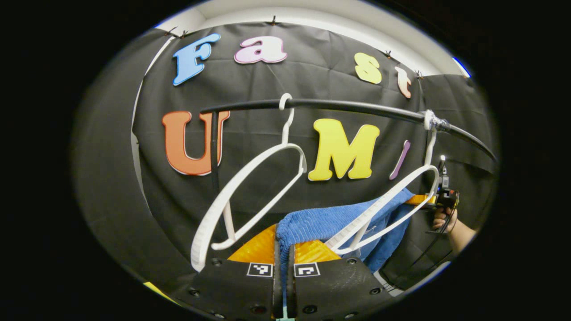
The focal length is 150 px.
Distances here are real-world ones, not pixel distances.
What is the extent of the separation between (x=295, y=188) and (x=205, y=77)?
24.17 inches

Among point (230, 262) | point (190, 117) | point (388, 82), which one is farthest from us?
point (388, 82)

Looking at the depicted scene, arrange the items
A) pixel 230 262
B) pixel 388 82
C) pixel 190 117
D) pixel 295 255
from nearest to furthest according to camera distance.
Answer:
1. pixel 230 262
2. pixel 295 255
3. pixel 190 117
4. pixel 388 82

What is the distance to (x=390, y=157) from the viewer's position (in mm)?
577

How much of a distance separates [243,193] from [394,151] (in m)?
0.743

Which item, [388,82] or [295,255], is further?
[388,82]

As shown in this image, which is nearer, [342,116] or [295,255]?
[295,255]

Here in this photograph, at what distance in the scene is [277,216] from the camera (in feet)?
1.844

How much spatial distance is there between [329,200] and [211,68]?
31.61 inches

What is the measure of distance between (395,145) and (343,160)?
33.0 cm

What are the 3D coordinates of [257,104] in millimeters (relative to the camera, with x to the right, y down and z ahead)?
(-43, -107, 205)

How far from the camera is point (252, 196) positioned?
524 millimetres

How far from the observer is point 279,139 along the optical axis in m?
0.496

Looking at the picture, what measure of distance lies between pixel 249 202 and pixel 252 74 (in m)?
0.556

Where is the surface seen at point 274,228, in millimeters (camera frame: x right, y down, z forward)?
(-10, 71, 123)

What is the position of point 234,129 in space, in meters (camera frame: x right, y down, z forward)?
(-0.174, -0.136, 0.462)

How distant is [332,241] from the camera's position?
0.327 ft

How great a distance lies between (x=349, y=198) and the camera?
62.0 centimetres

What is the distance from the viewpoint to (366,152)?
0.567 metres

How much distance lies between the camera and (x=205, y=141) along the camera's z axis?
44.6cm

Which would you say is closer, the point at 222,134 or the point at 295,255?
the point at 295,255

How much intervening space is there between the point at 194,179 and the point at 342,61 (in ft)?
2.811

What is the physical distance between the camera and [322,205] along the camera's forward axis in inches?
23.41
